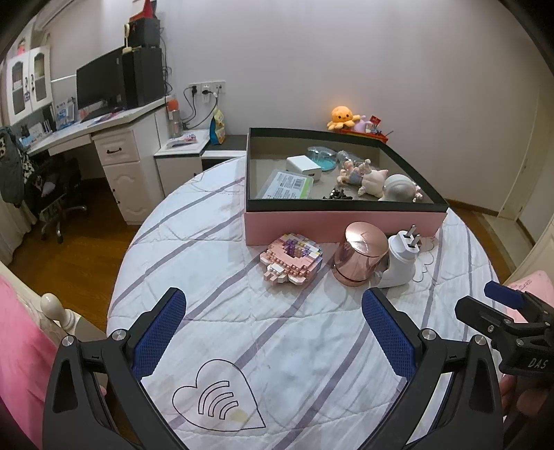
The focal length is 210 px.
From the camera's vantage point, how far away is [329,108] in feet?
4.029

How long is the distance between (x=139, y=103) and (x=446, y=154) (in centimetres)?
233.2

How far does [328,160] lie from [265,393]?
1.162ft

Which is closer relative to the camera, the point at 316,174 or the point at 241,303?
the point at 241,303

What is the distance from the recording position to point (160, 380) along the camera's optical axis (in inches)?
4.69

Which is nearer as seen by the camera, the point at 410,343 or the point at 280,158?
the point at 410,343

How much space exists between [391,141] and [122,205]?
193.9cm

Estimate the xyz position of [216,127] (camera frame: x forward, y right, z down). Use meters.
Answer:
(1.155, -0.331, -0.602)

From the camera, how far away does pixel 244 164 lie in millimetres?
377

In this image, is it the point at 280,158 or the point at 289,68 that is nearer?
the point at 280,158

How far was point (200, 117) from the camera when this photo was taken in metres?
1.254

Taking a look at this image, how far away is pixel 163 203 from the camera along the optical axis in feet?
0.928

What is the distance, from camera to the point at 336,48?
0.934m

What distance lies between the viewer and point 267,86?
114.5 cm

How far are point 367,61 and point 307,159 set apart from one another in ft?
4.167

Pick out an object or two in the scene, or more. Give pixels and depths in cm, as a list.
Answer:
- white charger cube (304,166): 32.2 cm
- striped quilt (277,346): 15.3 cm
- white plug adapter (402,258): 17.9 cm
- rose-gold jar (360,254): 17.4 cm
- pink brick model (293,258): 19.5 cm
- white desk (114,138): 80.9 cm

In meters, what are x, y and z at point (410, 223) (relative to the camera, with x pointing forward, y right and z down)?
(0.235, 0.178, -0.006)

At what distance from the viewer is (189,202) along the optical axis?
11.11 inches
